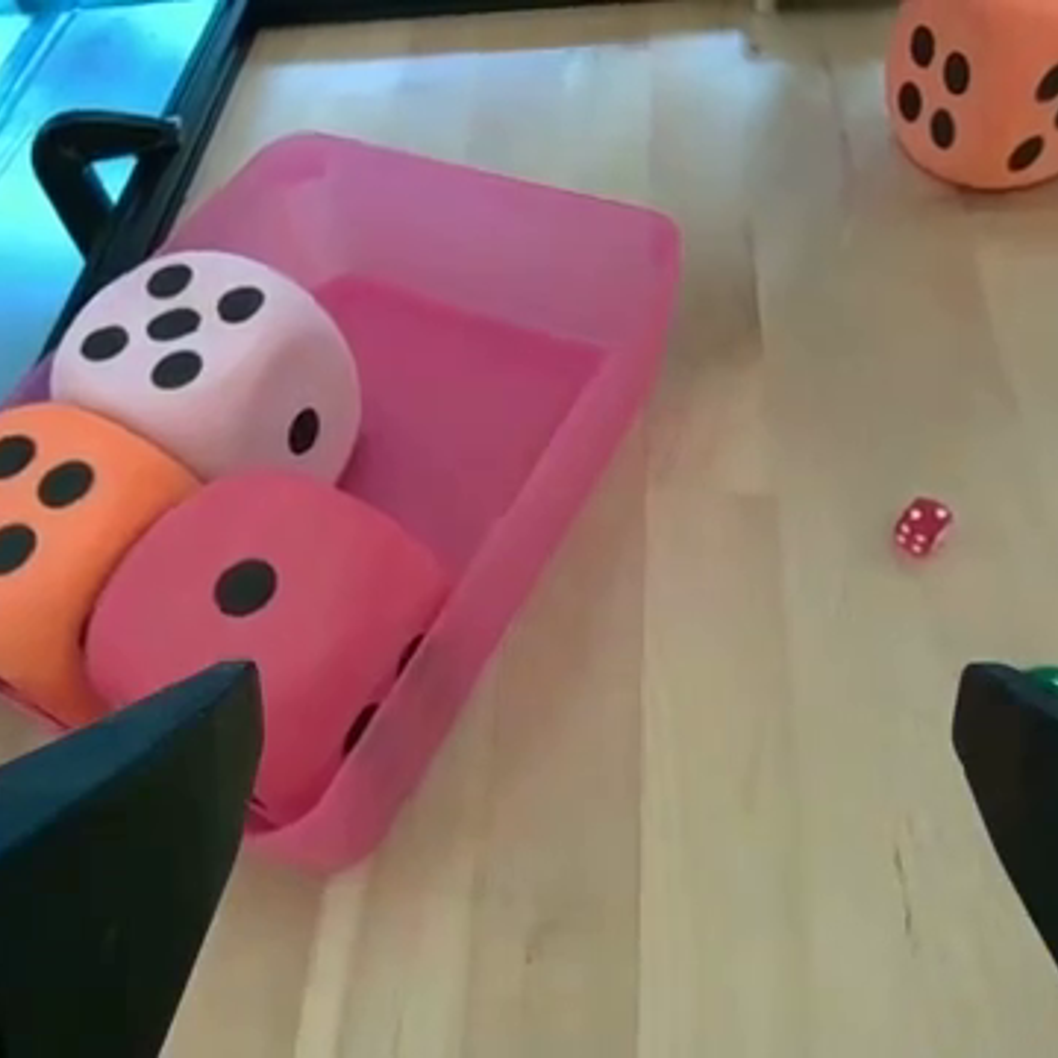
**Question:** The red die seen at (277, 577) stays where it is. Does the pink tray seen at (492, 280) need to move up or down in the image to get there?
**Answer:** down

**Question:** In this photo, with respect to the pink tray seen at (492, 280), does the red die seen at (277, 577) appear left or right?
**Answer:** left

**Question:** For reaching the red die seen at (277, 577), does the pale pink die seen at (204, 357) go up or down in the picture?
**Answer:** down

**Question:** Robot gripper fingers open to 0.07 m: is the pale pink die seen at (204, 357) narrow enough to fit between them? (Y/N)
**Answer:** N

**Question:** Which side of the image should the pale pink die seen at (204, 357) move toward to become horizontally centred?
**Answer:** right

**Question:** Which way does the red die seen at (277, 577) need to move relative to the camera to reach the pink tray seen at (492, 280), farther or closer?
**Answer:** farther

